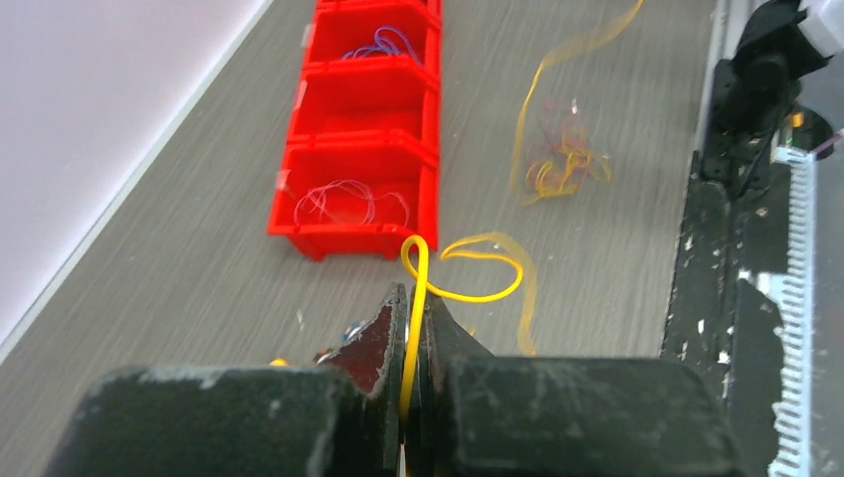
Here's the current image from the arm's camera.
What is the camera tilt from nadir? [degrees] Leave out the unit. 27
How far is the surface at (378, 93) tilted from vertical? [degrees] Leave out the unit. 1
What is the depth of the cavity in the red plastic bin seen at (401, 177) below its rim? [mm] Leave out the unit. 76
